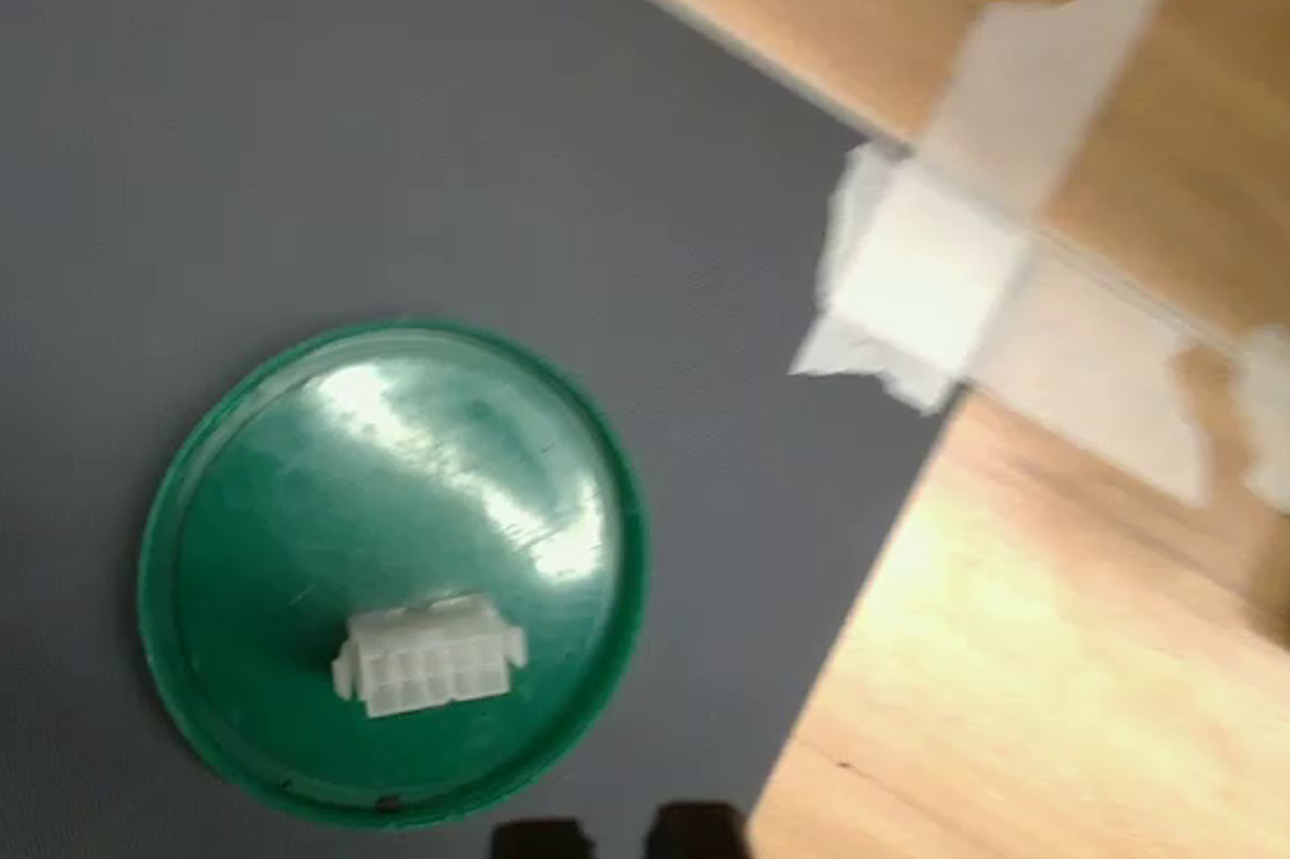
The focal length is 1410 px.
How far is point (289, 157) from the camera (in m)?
0.240
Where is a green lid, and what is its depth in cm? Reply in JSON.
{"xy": [254, 513], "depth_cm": 23.8}
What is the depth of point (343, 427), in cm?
24.1
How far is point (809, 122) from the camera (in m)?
0.262
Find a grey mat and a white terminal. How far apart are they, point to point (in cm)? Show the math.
Grey mat: pixel (91, 96), depth ≈ 23.2 cm
White terminal: pixel (429, 652), depth ≈ 22.4 cm
Gap across the image ≈ 10.5 cm
Depth gap = 23.2 − 22.4 = 0.8 cm
Distance = √(gap across the image² + depth gap²) = √(10.5² + 0.8²) = 10.5 cm
